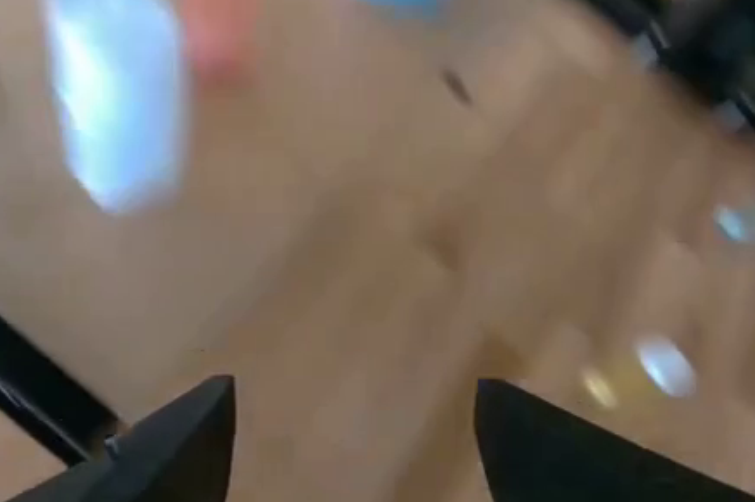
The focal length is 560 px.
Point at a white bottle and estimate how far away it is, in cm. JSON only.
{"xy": [113, 28], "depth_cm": 13.8}
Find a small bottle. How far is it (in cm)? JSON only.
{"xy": [752, 222], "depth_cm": 49.8}
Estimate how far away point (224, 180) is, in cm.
19.9
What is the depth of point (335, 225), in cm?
38.2
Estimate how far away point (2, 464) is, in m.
0.275
